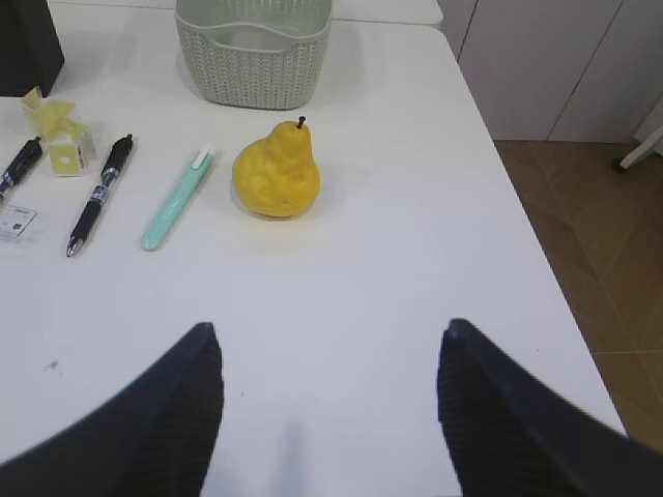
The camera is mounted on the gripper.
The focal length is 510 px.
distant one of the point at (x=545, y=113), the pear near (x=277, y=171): The point at (x=545, y=113)
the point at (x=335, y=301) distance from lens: 40 cm
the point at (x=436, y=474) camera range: 32 cm
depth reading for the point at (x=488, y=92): 155 cm
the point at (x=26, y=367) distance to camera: 34 cm
